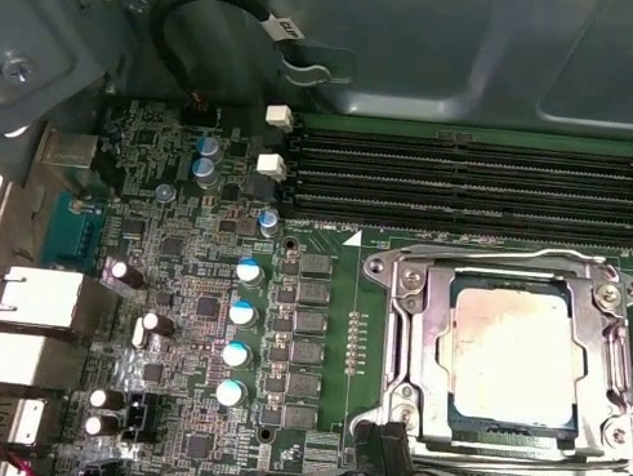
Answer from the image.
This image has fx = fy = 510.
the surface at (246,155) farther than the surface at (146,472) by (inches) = 1.5
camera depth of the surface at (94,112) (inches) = 8.1
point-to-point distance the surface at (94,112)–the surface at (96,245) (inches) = 2.1
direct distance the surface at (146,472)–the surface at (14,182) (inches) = 4.0
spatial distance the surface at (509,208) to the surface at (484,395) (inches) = 2.8
